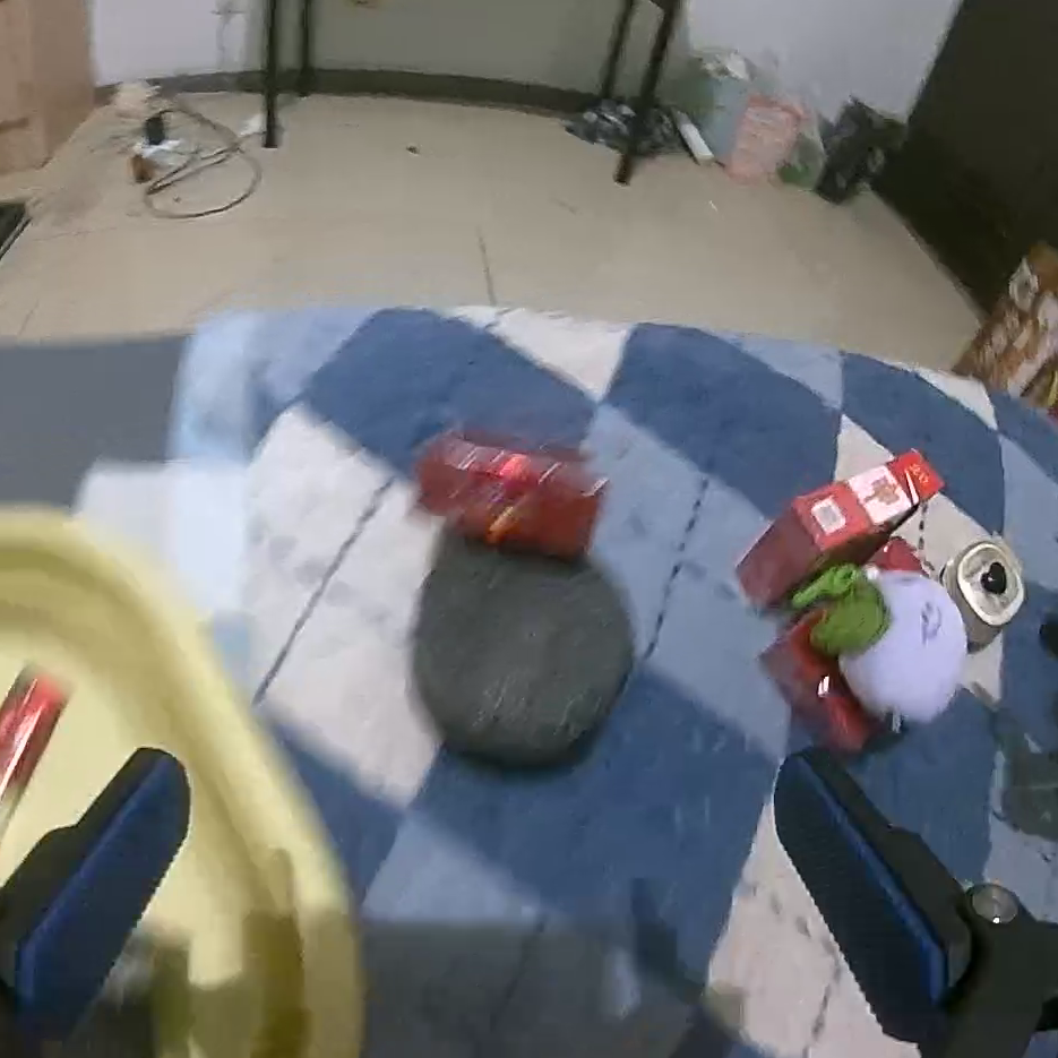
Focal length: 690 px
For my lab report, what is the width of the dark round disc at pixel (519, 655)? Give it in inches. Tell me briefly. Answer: The dark round disc at pixel (519, 655) measures 2.4 inches across.
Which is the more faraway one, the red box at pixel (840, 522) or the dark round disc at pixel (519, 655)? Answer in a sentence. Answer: As for the red box at pixel (840, 522) and the dark round disc at pixel (519, 655), the farther away is the red box.
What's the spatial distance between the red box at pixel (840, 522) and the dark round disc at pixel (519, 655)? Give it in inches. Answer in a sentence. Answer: The 3D distance between the red box at pixel (840, 522) and the dark round disc at pixel (519, 655) comes to 5.1 inches.
